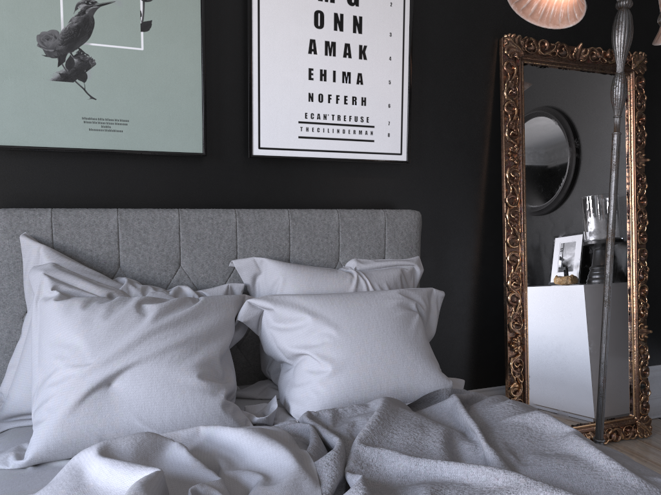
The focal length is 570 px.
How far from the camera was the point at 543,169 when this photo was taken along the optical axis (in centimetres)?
302

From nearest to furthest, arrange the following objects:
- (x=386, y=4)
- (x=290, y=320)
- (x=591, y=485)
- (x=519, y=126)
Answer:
(x=591, y=485)
(x=290, y=320)
(x=386, y=4)
(x=519, y=126)

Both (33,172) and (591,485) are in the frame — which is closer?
(591,485)

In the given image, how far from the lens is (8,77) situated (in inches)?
83.4

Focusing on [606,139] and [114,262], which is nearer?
[114,262]

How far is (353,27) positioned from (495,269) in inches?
56.6

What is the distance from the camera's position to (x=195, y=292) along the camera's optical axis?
86.4 inches

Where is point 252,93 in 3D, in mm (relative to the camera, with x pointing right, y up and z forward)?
(-334, 710, 2456)

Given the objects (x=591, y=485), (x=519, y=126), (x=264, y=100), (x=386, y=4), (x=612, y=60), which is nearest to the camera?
(x=591, y=485)

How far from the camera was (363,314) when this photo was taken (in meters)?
2.05

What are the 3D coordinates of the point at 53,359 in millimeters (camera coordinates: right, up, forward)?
(-833, -303, 1724)

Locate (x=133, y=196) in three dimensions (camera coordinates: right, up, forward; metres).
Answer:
(-0.81, 0.26, 2.37)

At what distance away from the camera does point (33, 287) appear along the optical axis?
1.96 meters

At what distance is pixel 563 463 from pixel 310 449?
630mm

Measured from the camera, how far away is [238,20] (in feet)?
8.05

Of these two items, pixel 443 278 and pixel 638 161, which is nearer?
pixel 443 278

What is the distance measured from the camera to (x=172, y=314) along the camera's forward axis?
6.17 feet

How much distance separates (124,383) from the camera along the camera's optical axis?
1688mm

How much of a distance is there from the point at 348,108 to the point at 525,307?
1.36 m

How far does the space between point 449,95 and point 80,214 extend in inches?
71.5

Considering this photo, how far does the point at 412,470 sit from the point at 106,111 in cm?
177

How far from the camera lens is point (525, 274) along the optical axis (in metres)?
2.95

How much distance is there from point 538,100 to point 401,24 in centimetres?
86
